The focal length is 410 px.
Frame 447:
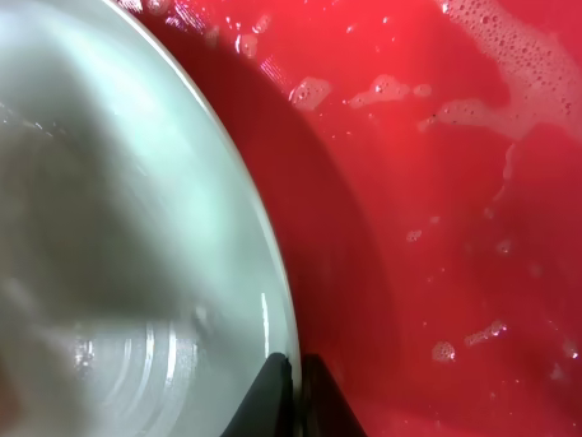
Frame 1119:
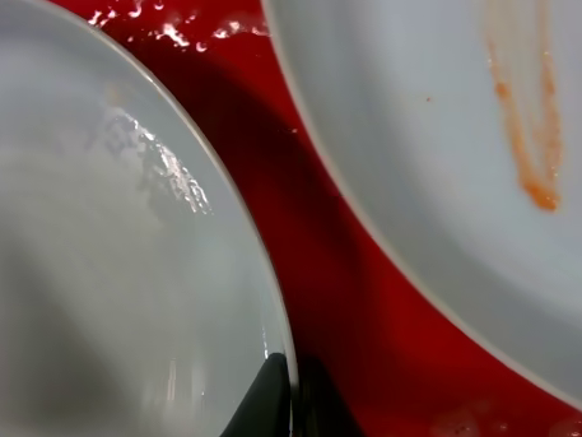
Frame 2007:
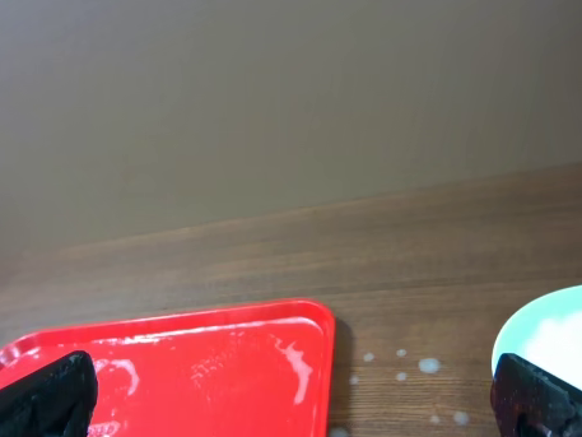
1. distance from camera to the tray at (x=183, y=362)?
39.3 cm
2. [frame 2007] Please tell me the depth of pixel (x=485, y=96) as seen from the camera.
52.4 cm
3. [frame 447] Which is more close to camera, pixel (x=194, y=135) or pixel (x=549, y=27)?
pixel (x=549, y=27)
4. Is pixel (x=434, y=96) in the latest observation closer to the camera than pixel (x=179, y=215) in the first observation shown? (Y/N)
N
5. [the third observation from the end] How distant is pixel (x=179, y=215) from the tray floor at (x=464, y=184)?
6.3 cm
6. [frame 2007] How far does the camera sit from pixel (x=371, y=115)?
56.4 cm
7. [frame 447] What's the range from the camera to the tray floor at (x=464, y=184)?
8.1 cm
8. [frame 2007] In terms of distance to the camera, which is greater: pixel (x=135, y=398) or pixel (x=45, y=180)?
pixel (x=45, y=180)
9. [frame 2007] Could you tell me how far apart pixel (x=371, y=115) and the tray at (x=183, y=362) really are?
38.9 cm
